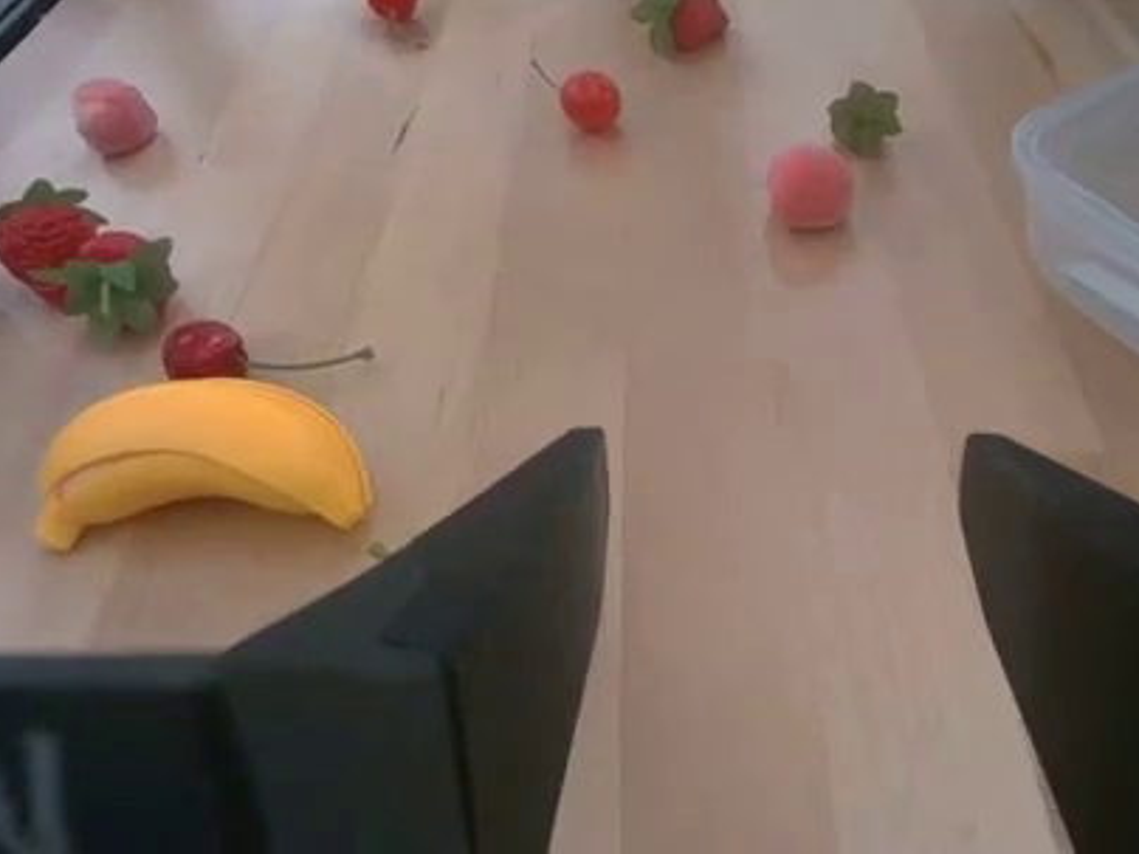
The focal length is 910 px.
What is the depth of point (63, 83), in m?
0.457
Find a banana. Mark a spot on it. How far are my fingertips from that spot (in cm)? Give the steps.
Where the fingertips would meet: at (782, 501), depth ≈ 10.9 cm
Banana: at (170, 443), depth ≈ 24.6 cm
Forward = object depth − fingertip depth = 24.6 − 10.9 = 13.7 cm
Right of the fingertips ≈ -15.3 cm
Down from the fingertips ≈ 0.8 cm
Straight-line distance = √(forward² + right² + down²) = √(13.7² + (-15.3)² + 0.8²) = 20.6 cm
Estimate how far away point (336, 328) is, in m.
0.317
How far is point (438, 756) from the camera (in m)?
0.059
